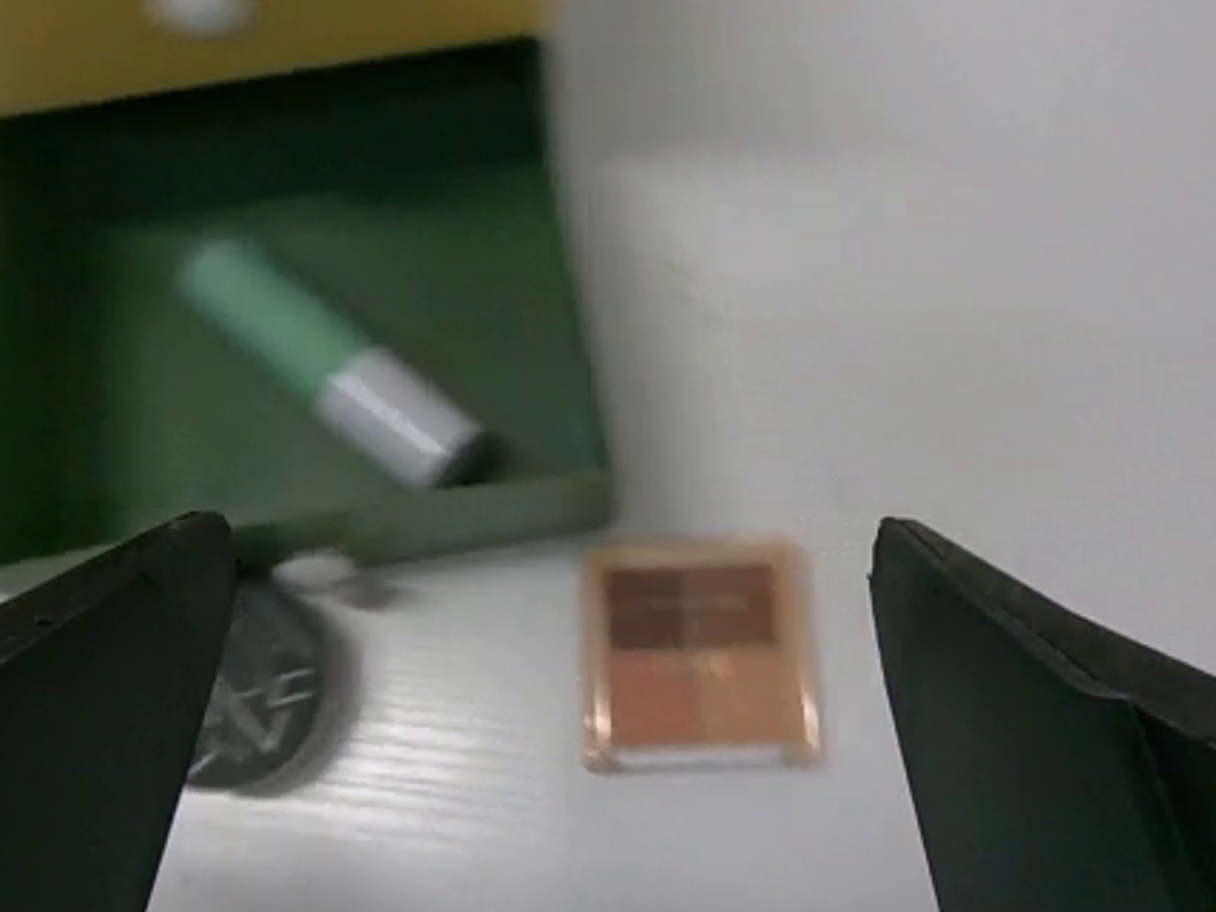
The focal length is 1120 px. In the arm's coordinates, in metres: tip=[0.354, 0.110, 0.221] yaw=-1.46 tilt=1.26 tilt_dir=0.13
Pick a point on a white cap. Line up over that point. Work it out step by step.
White cap: at (379, 407)
Going straight down, the gripper lands at: (624, 720)
Error right in the picture ≈ -0.072 m
Error up in the picture ≈ 0.088 m
Picture right, in the arm's axes = (cos(yaw), sin(yaw)) = (cos(-1.46), sin(-1.46)) = (0.111, -0.994)
Picture up, in the arm's axes = (-sin(yaw), cos(yaw)) = (0.994, 0.111)
Move = error right × picture right + error up × picture up = -0.072 × (0.111, -0.994) + 0.088 × (0.994, 0.111) = (0.079, 0.081) m
Target = tip + move = (0.354, 0.110) + (0.079, 0.081) = (0.433, 0.191) m
Distance to move = √(0.079² + 0.081²) = 0.113 m
Lined up before moving (within 0.02 m)? 0.113 ≥ 0.02, so no
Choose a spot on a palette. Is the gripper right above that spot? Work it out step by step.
Palette: at (694, 623)
Going straight down, the gripper lands at: (624, 720)
Error right in the picture ≈ 0.022 m
Error up in the picture ≈ 0.028 m
Picture right, in the arm's axes = (cos(yaw), sin(yaw)) = (cos(-1.46), sin(-1.46)) = (0.111, -0.994)
Picture up, in the arm's axes = (-sin(yaw), cos(yaw)) = (0.994, 0.111)
Move = error right × picture right + error up × picture up = 0.022 × (0.111, -0.994) + 0.028 × (0.994, 0.111) = (0.030, -0.019) m
Target = tip + move = (0.354, 0.110) + (0.030, -0.019) = (0.384, 0.091) m
Distance to move = √(0.030² + (-0.019)²) = 0.036 m
Lined up (within 0.02 m)? 0.036 ≥ 0.02, so no
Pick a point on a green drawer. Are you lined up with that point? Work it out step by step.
Green drawer: at (390, 180)
Going straight down, the gripper lands at: (624, 720)
Error right in the picture ≈ -0.083 m
Error up in the picture ≈ 0.189 m
Picture right, in the arm's axes = (cos(yaw), sin(yaw)) = (cos(-1.46), sin(-1.46)) = (0.111, -0.994)
Picture up, in the arm's axes = (-sin(yaw), cos(yaw)) = (0.994, 0.111)
Move = error right × picture right + error up × picture up = -0.083 × (0.111, -0.994) + 0.189 × (0.994, 0.111) = (0.179, 0.103) m
Target = tip + move = (0.354, 0.110) + (0.179, 0.103) = (0.533, 0.213) m
Distance to move = √(0.179² + 0.103²) = 0.207 m
Lined up (within 0.02 m)? 0.207 ≥ 0.02, so no
